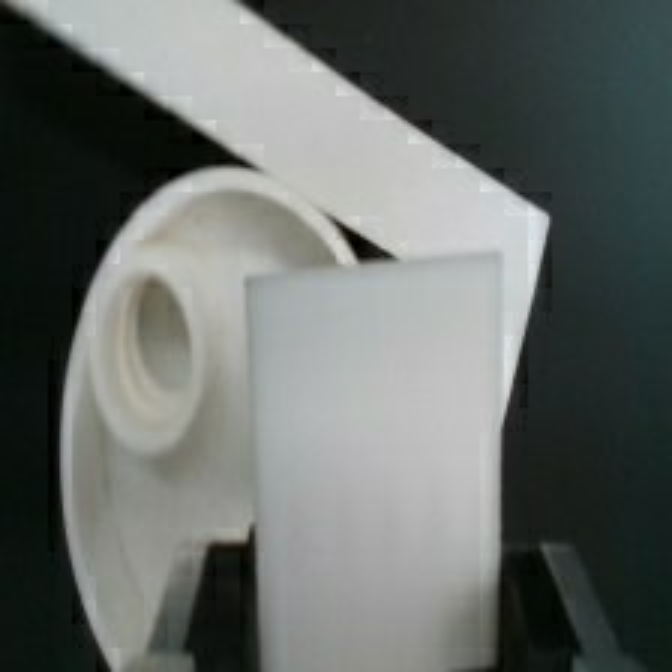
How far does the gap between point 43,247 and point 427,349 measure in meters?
0.132

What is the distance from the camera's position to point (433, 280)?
10.3cm

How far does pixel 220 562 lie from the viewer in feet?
0.369

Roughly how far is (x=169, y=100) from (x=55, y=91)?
2.18 inches

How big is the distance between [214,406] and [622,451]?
0.145m

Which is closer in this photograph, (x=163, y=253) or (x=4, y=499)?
(x=163, y=253)

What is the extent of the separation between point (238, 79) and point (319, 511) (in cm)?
6.7

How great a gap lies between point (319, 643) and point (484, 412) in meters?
0.048

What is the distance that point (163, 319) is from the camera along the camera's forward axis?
0.497 feet

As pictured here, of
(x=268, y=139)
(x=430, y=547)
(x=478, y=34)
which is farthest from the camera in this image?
(x=478, y=34)

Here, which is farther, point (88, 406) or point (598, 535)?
point (598, 535)

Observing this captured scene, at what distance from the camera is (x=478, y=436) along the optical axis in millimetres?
105

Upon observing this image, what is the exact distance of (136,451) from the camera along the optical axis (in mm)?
145

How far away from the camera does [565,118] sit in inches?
6.27

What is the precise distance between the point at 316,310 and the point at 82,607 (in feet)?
0.422

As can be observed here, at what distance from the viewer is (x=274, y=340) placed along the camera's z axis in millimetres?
104

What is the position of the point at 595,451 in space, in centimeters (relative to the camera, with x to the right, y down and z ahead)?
(9.2, 2.4, 17.1)

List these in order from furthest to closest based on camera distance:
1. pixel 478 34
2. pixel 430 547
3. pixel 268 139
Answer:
1. pixel 478 34
2. pixel 268 139
3. pixel 430 547

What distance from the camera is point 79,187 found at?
0.157 meters

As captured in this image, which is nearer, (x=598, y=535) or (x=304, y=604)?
(x=304, y=604)

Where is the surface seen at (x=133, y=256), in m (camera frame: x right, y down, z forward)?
(-0.059, -0.012, 0.135)

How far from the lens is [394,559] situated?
0.352 feet

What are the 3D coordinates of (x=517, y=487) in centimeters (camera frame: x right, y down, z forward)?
(6.4, 3.2, 17.2)
